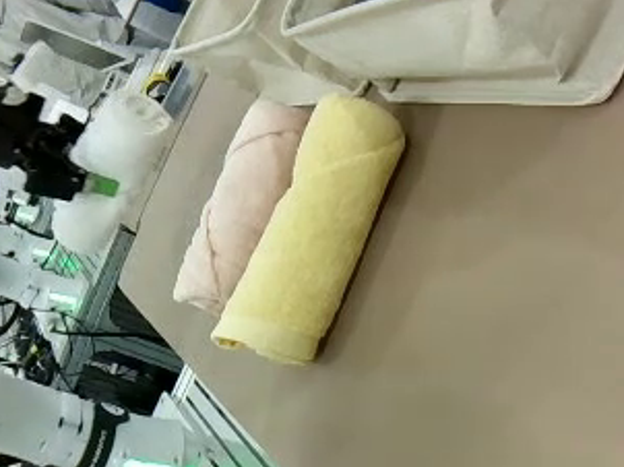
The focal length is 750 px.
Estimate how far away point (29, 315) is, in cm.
231.2
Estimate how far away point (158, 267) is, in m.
1.04
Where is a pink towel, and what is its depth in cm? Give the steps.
Position in the image: (255, 174)
Edge pixels: (200, 306), (284, 106)
Apparent size = √((284 − 200)² + (306 − 106)²) = 217 px
Actual size ≈ 20.9 cm
Distance = focal length × actual size ÷ apparent size = 750 × 20.9 ÷ 217 = 72.2 cm
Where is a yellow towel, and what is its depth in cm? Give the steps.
Position in the image: (282, 308)
Edge pixels: (260, 354), (373, 106)
Apparent size = √((373 − 260)² + (354 − 106)²) = 273 px
Actual size ≈ 20.8 cm
Distance = focal length × actual size ÷ apparent size = 750 × 20.8 ÷ 273 = 57.1 cm
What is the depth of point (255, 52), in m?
0.68
